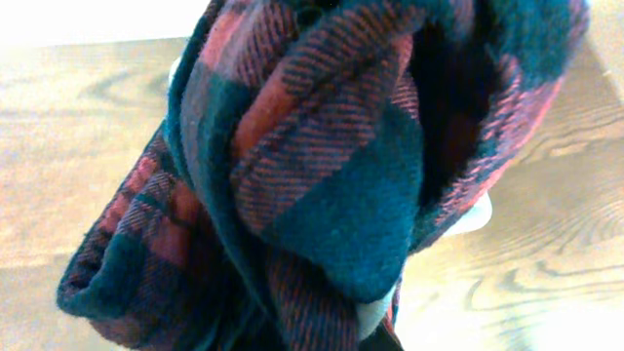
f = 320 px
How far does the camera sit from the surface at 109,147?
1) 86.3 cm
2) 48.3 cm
2)

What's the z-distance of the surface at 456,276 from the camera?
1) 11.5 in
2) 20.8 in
2)

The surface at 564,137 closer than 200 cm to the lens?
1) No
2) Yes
2)

